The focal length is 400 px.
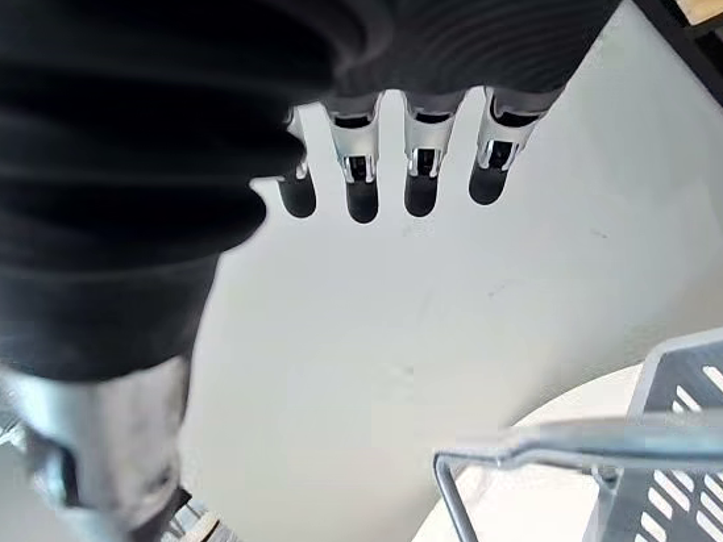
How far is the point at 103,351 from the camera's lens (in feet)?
0.204

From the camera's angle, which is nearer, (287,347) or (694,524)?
(694,524)

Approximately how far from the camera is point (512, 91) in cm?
9.4

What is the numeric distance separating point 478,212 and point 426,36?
0.569 metres

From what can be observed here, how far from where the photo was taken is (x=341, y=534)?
709 millimetres

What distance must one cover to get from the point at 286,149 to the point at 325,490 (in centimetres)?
75.4

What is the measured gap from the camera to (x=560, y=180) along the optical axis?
0.593m

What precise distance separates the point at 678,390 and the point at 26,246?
339mm

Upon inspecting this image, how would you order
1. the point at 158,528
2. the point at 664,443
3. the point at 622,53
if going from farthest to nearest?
1. the point at 622,53
2. the point at 664,443
3. the point at 158,528

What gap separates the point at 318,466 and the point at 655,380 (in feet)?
1.888

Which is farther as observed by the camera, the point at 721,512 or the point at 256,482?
the point at 256,482

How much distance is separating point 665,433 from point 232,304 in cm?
62.3

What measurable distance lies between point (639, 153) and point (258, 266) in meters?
0.597

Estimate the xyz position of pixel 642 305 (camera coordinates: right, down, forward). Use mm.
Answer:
(428, 53, 608)

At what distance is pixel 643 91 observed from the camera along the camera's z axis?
0.559 metres

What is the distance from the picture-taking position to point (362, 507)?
697 millimetres

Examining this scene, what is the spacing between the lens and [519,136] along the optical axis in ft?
0.444

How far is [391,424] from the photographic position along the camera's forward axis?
66.2 cm

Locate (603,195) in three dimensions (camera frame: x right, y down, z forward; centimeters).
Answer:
(35.9, -11.2, 59.2)

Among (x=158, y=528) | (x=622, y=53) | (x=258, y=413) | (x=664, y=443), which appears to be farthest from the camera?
(x=258, y=413)

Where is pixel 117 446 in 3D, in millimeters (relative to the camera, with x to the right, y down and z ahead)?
(-43, 31, 71)

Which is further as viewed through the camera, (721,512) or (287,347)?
(287,347)

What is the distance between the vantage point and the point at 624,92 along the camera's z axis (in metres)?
0.562
